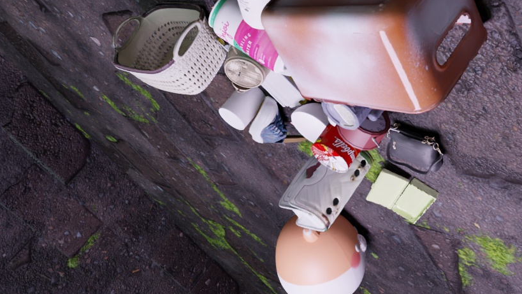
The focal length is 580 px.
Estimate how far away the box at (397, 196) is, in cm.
133.4
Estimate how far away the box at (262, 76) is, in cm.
123.6
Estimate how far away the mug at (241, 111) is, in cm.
139.5
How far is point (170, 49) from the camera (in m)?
1.201
